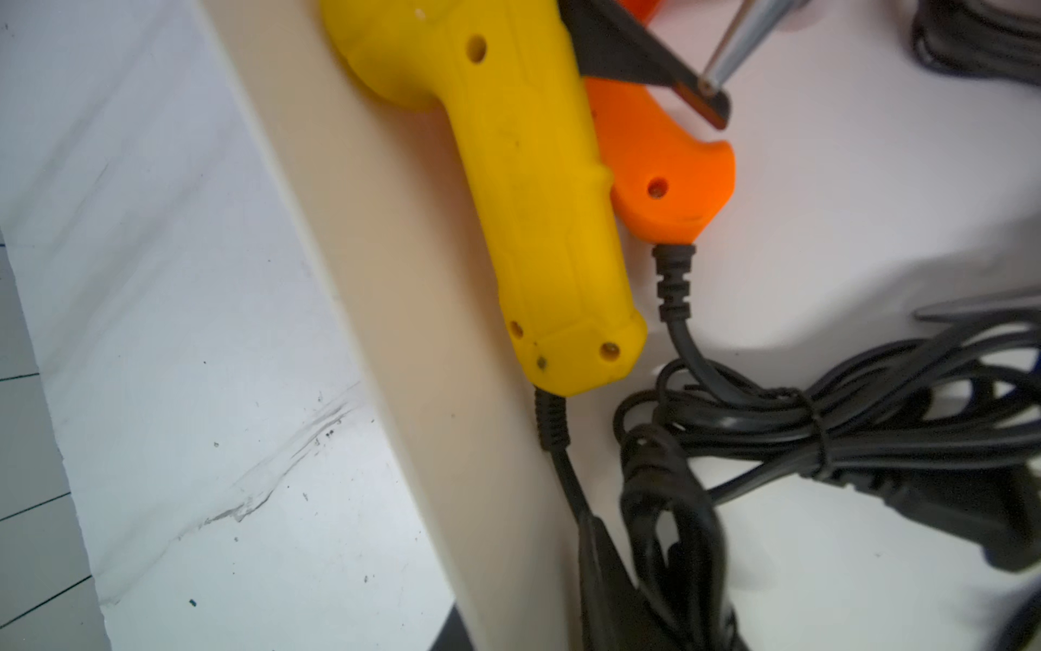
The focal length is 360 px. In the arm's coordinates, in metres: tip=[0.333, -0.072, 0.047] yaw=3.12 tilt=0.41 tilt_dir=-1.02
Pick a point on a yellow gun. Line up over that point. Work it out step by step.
Yellow gun: at (525, 197)
Going straight down, the gripper lands at: (557, 464)
Offset right in the image ≈ 0.000 m
Offset up in the image ≈ 0.078 m
Image right, in the arm's axes = (cos(yaw), sin(yaw)) = (cos(3.12), sin(3.12)) = (-1.000, 0.022)
Image up, in the arm's axes = (-sin(yaw), cos(yaw)) = (-0.022, -1.000)
Move = offset right × image right + offset up × image up = 0.000 × (-1.000, 0.022) + 0.078 × (-0.022, -1.000) = (-0.002, -0.078) m
Goal = tip + move = (0.333, -0.072) + (-0.002, -0.078) = (0.331, -0.150) m
Length of the move = √((-0.002)² + (-0.078)²) = 0.078 m
Lined up before moving (within 0.02 m)? 0.078 ≥ 0.02, so no
